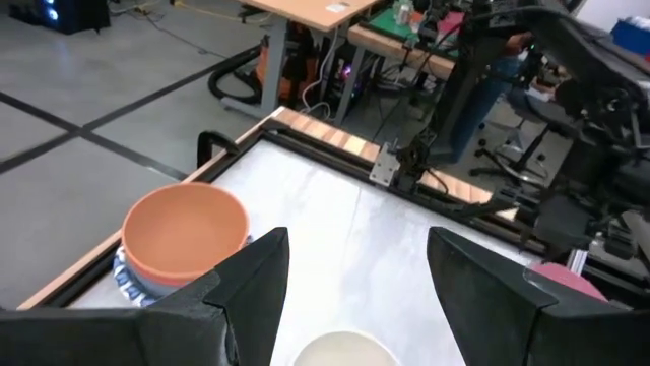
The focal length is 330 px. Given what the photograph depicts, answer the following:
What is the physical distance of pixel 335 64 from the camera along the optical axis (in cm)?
270.2

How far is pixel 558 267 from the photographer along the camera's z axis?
62.2cm

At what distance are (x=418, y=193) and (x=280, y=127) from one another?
402 mm

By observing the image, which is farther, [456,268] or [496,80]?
[496,80]

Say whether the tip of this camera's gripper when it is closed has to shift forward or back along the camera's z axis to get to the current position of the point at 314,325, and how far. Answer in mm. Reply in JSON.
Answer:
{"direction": "forward", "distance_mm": 380}

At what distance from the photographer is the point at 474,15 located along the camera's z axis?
536 millimetres

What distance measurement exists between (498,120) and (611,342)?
11.605 ft

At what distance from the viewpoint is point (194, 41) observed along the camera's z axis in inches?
127.37

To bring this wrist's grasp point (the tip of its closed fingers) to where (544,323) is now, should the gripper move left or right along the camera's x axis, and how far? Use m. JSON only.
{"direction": "right", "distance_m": 0.027}

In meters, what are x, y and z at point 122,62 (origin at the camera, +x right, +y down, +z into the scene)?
(-1.635, -0.982, 2.586)

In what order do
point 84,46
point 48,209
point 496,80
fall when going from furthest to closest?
point 84,46 > point 496,80 > point 48,209

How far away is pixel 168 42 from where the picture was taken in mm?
3109

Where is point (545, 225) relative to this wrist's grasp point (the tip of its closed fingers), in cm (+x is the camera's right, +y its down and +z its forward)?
(27.7, 3.2, 31.9)

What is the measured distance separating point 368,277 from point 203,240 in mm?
287

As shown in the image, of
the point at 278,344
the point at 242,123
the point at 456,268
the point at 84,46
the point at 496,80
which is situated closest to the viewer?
the point at 456,268

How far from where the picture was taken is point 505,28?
1.649 ft

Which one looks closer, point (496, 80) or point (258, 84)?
point (496, 80)

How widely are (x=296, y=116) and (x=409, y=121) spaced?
199.6 centimetres

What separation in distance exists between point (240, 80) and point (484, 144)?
2.175 meters

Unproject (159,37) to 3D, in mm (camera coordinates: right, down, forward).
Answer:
(-1624, -1439, 3147)

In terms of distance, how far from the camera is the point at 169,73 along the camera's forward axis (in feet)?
8.578

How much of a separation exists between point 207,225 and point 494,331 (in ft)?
1.536

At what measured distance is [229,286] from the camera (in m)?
0.066

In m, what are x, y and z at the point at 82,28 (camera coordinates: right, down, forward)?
(-2.108, -1.349, 2.791)

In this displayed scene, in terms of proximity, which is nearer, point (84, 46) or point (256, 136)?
point (256, 136)

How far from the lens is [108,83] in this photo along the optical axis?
2299 mm

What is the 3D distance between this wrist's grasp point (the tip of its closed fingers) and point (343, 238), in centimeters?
54.3
